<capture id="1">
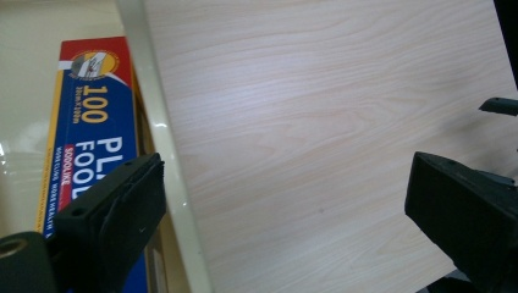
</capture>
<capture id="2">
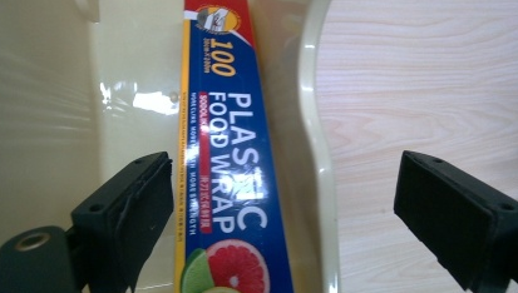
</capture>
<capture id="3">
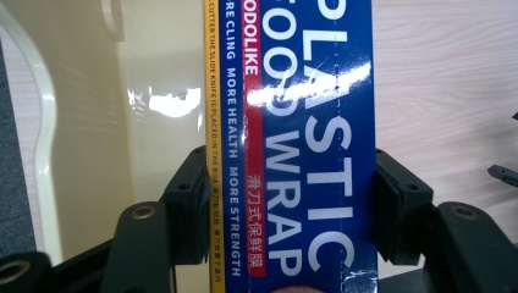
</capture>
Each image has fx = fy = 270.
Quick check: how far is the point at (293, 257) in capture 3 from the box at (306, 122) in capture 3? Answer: around 4.2 centimeters
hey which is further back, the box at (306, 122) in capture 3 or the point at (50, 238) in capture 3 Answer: the point at (50, 238) in capture 3
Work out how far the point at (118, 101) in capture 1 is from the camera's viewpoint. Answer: around 18.2 centimeters
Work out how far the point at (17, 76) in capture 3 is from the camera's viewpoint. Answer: around 29.8 centimeters
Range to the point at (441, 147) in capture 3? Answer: around 41.3 centimeters
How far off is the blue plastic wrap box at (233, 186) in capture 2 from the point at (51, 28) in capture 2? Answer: around 17.4 centimeters
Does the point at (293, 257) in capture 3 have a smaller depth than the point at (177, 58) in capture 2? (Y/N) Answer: Y
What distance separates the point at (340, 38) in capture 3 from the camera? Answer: around 8.4 centimeters
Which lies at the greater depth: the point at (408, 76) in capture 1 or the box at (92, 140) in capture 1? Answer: the point at (408, 76) in capture 1
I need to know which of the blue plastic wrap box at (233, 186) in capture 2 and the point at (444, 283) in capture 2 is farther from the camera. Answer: the point at (444, 283) in capture 2
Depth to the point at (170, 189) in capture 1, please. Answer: around 12.5 centimeters
